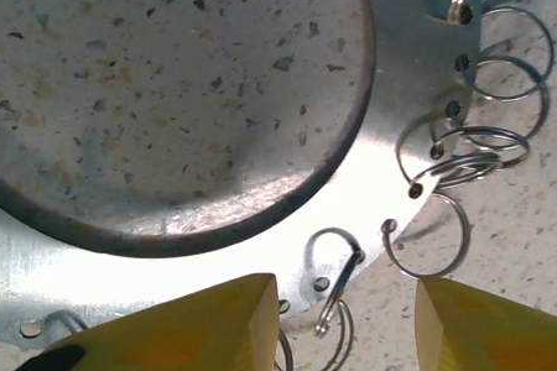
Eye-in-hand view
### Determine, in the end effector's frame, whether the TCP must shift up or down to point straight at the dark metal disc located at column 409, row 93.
Up.

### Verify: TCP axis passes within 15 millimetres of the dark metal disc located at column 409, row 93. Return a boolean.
False

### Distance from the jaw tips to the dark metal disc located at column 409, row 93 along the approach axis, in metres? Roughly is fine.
Around 0.04 metres.

